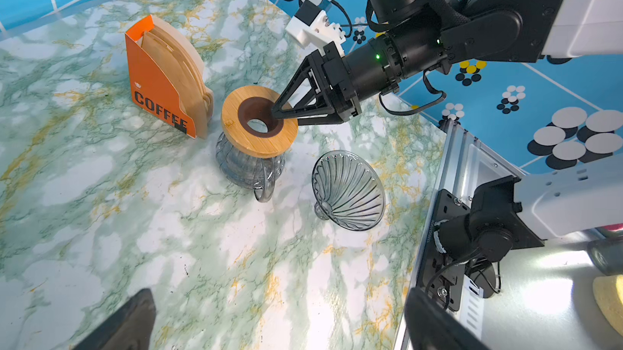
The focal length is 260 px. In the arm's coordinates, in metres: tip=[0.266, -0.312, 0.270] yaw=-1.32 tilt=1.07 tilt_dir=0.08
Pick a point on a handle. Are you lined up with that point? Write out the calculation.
Handle: pixel (267, 185)
Spot straight below the gripper: (213, 323)
Offset right in the image ~ 0.056 m
Offset up in the image ~ 0.161 m
Image right, in the arm's axes = (cos(yaw), sin(yaw)) = (cos(-1.32), sin(-1.32)) = (0.248, -0.969)
Image up, in the arm's axes = (-sin(yaw), cos(yaw)) = (0.969, 0.248)
Move = offset right * image right + offset up * image up = 0.056 * (0.248, -0.969) + 0.161 * (0.969, 0.248) = (0.170, -0.014) m
New position = tip + move = (0.266, -0.312) + (0.170, -0.014) = (0.436, -0.326) m
Distance to move = sqrt(0.170**2 + (-0.014)**2) = 0.171 m
Lined up (within 0.02 m)? 0.171 >= 0.02, so no
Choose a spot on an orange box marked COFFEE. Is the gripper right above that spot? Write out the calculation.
Orange box marked COFFEE: pixel (162, 84)
Spot straight below the gripper: (213, 323)
Offset right in the image ~ -0.106 m
Offset up in the image ~ 0.251 m
Image right, in the arm's axes = (cos(yaw), sin(yaw)) = (cos(-1.32), sin(-1.32)) = (0.248, -0.969)
Image up, in the arm's axes = (-sin(yaw), cos(yaw)) = (0.969, 0.248)
Move = offset right * image right + offset up * image up = -0.106 * (0.248, -0.969) + 0.251 * (0.969, 0.248) = (0.217, 0.165) m
New position = tip + move = (0.266, -0.312) + (0.217, 0.165) = (0.483, -0.147) m
Distance to move = sqrt(0.217**2 + 0.165**2) = 0.273 m
Lined up (within 0.02 m)? 0.273 >= 0.02, so no
